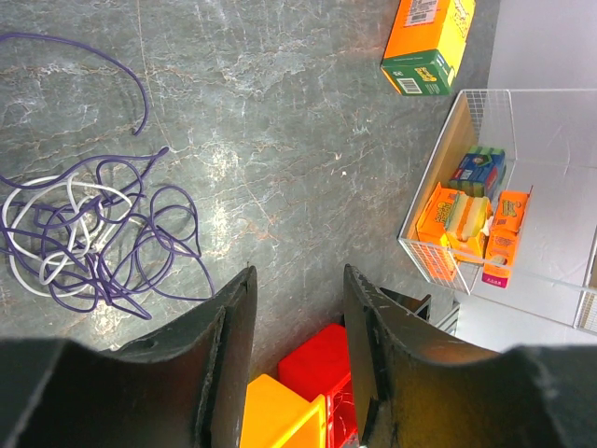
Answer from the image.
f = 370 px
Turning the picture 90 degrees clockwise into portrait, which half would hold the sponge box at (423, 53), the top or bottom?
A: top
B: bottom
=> B
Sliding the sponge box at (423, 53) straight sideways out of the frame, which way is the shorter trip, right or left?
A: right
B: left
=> A
